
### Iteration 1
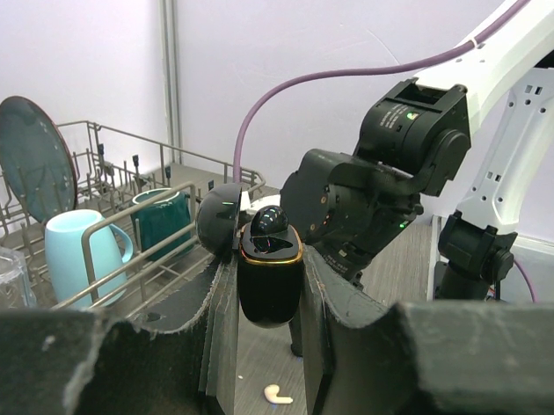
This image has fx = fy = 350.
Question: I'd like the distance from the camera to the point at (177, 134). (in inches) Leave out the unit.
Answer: 39.6

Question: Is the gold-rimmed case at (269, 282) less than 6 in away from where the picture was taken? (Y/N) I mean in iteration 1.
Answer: Y


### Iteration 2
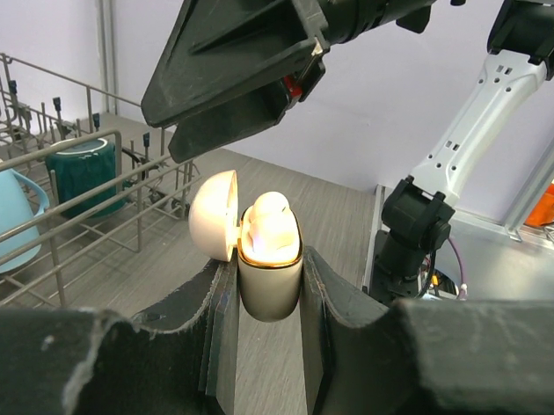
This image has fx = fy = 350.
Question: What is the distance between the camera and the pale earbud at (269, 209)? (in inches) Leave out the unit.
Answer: 4.6

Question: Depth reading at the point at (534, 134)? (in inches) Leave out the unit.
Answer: 26.0

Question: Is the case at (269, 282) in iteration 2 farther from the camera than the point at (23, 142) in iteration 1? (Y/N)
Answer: N

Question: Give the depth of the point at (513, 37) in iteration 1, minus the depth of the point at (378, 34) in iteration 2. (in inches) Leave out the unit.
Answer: -14.6

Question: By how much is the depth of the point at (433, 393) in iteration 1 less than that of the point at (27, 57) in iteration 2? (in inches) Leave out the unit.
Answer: 25.5

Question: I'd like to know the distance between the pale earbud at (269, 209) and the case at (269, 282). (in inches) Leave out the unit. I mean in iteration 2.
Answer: 0.9

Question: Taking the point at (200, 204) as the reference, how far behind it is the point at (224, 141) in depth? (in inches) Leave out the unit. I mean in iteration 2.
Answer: 5.0

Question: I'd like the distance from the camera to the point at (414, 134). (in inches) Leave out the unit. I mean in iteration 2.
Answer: 28.9

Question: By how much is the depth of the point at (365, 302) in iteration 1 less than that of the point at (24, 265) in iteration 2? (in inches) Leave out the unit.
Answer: 12.4

